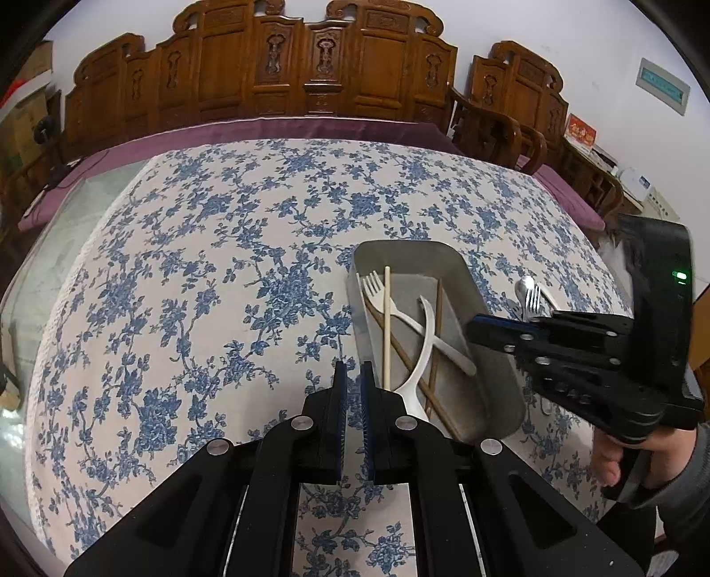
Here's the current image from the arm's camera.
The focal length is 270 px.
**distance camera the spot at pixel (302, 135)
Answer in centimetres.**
Approximately 79.7cm.

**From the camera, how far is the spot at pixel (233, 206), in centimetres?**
About 36.2cm.

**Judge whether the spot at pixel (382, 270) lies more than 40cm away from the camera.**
No.

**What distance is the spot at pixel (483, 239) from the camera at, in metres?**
That's 0.393m.

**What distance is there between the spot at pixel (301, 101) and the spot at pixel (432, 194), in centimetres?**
Estimated: 89.8cm.

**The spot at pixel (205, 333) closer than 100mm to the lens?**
No.

